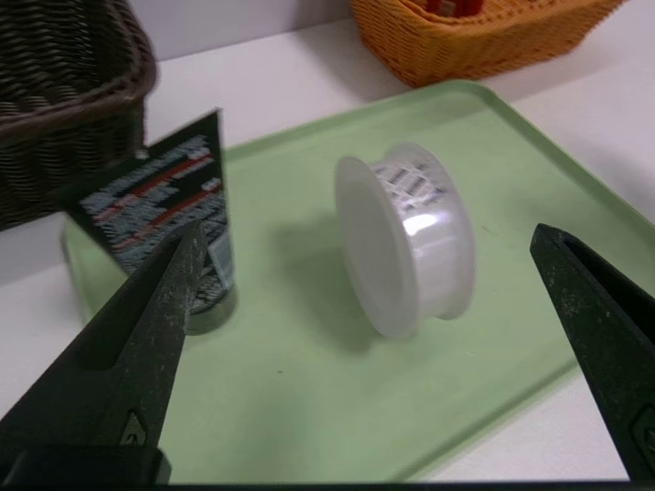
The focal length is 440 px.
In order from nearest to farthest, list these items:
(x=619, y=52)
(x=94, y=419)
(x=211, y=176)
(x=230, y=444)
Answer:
(x=94, y=419) < (x=211, y=176) < (x=230, y=444) < (x=619, y=52)

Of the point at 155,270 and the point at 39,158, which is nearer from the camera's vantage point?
the point at 155,270

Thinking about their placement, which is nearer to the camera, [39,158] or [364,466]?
[364,466]

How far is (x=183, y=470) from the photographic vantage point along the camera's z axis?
224 mm

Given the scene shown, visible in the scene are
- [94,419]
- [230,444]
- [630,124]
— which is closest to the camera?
[94,419]

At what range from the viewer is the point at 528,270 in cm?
30.7

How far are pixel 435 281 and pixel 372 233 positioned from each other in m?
0.05

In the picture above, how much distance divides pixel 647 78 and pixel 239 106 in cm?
43.3

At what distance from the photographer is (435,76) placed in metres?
0.41

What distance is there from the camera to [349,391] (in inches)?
9.92

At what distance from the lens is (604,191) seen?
1.134ft

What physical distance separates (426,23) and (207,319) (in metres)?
0.27

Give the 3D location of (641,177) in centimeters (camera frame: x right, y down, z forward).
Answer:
(27.1, -5.8, 37.0)

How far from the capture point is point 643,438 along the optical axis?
0.08 meters

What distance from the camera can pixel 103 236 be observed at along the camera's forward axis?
7.27 inches

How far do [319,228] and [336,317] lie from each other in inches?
2.83

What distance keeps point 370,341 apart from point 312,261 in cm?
6.9

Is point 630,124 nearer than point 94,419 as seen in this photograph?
No

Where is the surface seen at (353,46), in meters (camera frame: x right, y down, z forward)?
(0.029, -0.215, 0.474)

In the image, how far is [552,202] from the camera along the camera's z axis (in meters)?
0.35

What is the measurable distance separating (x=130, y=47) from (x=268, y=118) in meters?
0.14

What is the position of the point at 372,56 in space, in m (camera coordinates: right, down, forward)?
(0.048, -0.200, 0.463)

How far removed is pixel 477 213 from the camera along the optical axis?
0.34 m
